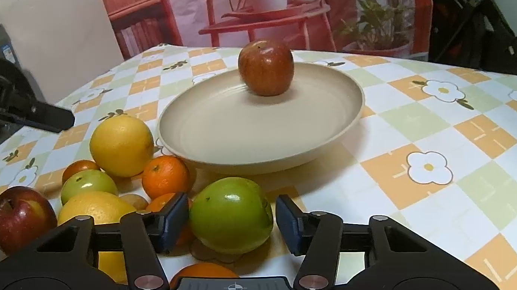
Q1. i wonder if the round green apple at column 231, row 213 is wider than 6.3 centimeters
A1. no

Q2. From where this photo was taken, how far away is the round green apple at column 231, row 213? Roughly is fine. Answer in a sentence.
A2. The round green apple at column 231, row 213 sits about 13 centimeters away.

